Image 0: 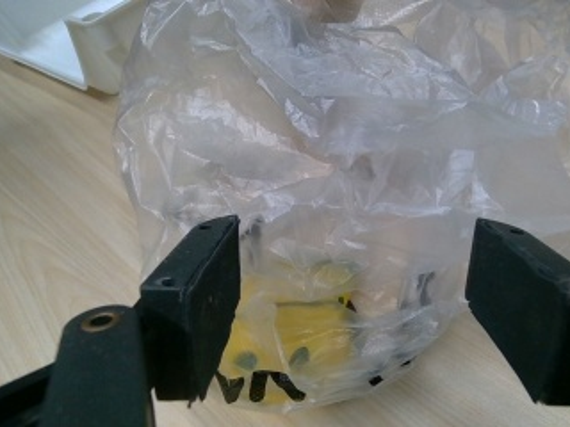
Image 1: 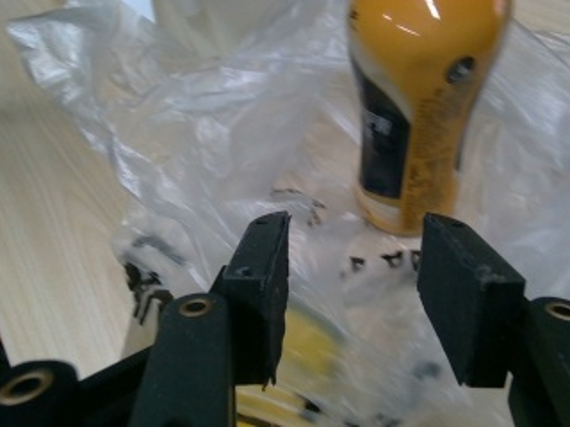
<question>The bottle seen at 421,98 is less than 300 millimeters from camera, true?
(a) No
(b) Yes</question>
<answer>b</answer>
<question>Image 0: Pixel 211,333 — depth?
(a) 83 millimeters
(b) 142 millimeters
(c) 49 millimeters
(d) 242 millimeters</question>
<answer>a</answer>
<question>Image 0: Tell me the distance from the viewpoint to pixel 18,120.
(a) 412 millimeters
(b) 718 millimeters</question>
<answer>a</answer>
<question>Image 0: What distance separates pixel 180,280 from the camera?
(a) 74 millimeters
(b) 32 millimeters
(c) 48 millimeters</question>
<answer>a</answer>
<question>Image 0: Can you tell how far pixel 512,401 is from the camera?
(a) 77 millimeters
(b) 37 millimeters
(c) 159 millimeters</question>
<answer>c</answer>
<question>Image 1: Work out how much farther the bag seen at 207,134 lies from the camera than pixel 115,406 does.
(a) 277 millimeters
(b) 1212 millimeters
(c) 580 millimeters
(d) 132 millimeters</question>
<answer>d</answer>
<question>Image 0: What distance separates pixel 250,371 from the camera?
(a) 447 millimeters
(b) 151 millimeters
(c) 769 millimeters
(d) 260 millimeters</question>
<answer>b</answer>
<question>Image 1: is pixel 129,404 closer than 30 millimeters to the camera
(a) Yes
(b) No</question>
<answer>b</answer>
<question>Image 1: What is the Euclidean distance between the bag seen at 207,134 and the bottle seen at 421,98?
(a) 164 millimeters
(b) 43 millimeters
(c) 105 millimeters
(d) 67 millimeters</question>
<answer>c</answer>
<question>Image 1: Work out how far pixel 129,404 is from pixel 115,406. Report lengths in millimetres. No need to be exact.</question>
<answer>2 millimeters</answer>
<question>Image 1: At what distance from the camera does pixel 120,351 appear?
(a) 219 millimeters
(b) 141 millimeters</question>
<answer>a</answer>
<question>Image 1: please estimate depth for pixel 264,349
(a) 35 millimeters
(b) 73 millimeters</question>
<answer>b</answer>
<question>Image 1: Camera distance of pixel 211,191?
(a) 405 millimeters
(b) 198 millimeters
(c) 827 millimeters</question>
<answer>b</answer>
